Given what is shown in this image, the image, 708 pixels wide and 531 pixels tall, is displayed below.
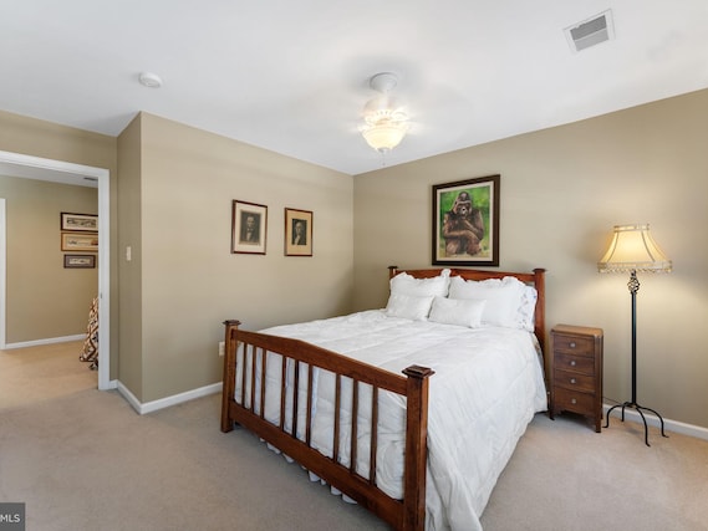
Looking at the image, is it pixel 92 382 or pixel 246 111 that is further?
pixel 92 382

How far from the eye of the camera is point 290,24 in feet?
5.88

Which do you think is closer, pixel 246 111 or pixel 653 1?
pixel 653 1

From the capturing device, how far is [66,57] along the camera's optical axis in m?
2.01

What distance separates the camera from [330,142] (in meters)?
3.53

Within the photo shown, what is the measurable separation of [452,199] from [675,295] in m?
1.96

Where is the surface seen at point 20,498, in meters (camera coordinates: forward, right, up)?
(1.73, -1.77, -1.23)

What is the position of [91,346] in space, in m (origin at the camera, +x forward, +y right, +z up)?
(4.04, -3.22, -0.99)

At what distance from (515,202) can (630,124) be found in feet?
3.21

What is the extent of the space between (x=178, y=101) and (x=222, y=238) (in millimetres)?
1227

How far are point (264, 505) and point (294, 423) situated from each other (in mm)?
410

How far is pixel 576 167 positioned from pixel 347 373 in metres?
2.76

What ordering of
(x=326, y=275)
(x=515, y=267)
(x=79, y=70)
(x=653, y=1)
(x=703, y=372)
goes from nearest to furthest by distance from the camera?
(x=653, y=1) → (x=79, y=70) → (x=703, y=372) → (x=515, y=267) → (x=326, y=275)

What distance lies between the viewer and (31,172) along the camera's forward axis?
4.37 m

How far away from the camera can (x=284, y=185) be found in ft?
12.7

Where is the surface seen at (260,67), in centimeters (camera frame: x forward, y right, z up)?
(218, -61, 127)

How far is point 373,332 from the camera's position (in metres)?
2.70

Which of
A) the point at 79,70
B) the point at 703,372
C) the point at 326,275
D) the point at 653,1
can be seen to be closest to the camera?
the point at 653,1

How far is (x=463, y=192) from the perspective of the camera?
370 cm

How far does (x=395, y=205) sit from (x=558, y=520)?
3.31 meters

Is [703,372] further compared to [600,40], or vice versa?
[703,372]

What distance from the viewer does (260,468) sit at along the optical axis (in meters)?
2.05

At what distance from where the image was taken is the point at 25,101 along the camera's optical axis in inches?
98.5
